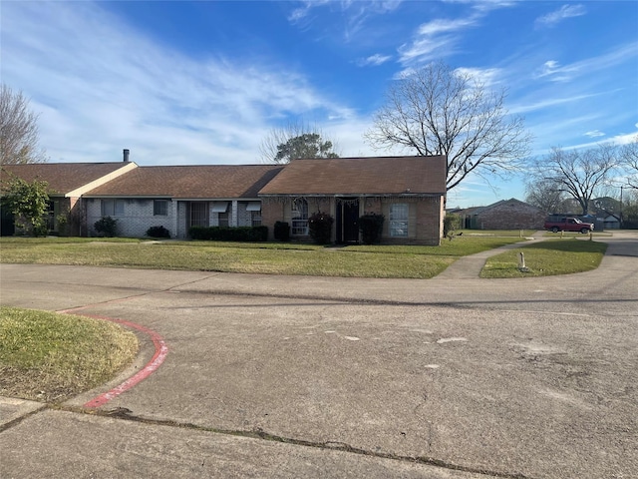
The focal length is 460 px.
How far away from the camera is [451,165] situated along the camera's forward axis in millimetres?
39125

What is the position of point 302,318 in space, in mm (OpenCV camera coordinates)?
(-260, 1252, 7203)

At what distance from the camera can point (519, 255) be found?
14.2 meters

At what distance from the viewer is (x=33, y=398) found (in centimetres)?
392

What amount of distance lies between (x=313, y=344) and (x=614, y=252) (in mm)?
18275

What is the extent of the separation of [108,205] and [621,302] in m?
26.4

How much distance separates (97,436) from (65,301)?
634 centimetres

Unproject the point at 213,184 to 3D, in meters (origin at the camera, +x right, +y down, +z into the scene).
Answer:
(-6.28, -3.30, 27.22)

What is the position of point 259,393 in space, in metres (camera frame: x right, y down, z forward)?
(-0.53, 1.39, 4.11)

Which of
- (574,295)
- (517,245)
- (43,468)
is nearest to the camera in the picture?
(43,468)

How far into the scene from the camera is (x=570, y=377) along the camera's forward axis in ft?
14.6

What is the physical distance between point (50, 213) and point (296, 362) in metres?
27.1

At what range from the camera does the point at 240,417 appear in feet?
11.9

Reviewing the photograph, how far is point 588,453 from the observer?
3043 millimetres

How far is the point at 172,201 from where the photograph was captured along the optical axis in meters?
26.1

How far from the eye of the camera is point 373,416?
3635 millimetres

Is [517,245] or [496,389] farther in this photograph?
[517,245]

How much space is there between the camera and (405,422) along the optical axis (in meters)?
3.52

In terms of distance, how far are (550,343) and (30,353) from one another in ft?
19.6

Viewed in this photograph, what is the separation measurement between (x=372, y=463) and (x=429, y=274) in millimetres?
9632

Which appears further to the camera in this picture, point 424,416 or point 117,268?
point 117,268

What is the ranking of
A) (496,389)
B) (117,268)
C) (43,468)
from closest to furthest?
(43,468)
(496,389)
(117,268)

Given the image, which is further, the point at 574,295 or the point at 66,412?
the point at 574,295
